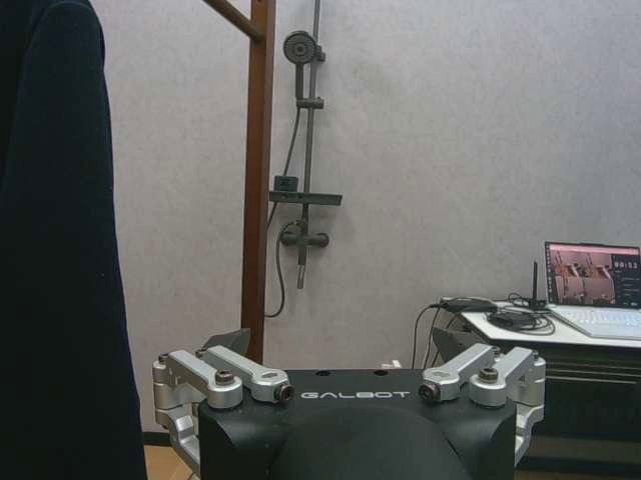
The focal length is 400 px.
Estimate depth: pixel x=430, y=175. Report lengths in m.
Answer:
About 1.61m from the camera.
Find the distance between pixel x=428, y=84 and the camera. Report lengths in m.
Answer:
1.58m from the camera.
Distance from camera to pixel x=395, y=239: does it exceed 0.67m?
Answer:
Yes
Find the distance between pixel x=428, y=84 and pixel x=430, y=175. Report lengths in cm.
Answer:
I get 36cm.
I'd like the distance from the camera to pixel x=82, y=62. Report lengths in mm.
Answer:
199mm.
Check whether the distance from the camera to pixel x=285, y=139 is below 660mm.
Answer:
No
